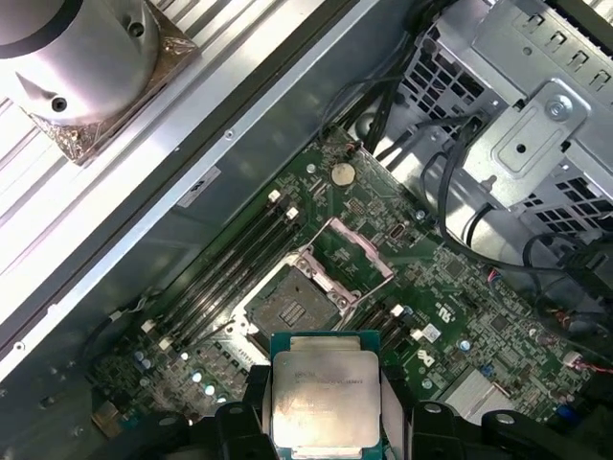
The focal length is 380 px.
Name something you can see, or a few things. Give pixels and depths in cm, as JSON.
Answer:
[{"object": "cpu cover", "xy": [355, 253], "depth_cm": 32.1}]

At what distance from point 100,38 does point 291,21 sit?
6.66 inches

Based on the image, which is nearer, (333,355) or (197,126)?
(333,355)

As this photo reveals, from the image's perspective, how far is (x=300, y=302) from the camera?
12.43 inches

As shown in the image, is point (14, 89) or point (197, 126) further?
point (14, 89)

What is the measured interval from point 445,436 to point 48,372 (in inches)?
10.10

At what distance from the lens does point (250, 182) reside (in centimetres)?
28.8

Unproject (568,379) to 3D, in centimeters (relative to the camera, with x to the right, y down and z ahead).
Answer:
(21.9, 12.0, 31.1)

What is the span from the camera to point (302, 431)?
0.494 feet

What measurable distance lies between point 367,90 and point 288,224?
143 millimetres

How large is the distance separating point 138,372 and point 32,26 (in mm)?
267

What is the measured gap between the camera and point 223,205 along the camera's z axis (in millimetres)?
280

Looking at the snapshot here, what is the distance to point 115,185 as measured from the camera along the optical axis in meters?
0.355

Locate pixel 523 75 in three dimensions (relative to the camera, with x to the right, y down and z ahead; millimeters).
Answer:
(144, -104, 246)

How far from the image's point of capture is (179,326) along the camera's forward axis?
0.316 metres

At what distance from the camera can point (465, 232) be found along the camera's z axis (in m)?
0.333

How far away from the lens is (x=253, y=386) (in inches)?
5.31

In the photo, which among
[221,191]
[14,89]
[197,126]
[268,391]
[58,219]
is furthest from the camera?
[58,219]
